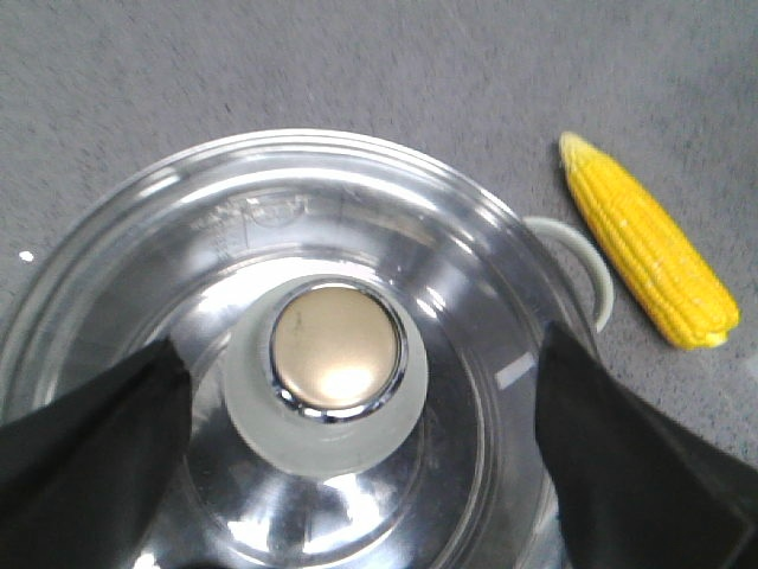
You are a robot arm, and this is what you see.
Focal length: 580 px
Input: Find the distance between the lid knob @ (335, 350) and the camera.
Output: That's 6.9 inches.
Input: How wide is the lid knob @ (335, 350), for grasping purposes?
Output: Just about 1.6 inches.
